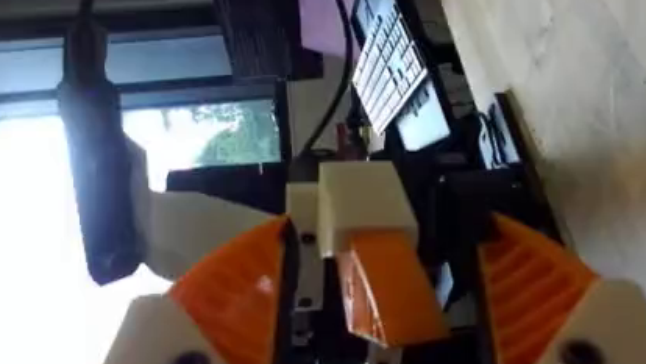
The distance between the camera and the point at <397, 41> comes out to 0.82 m.
Measured from the camera, the farther of the point at <212, 116> and the point at <433, 17> is the point at <212, 116>.
From the lens, the point at <241, 7> is about 2.28 m away.
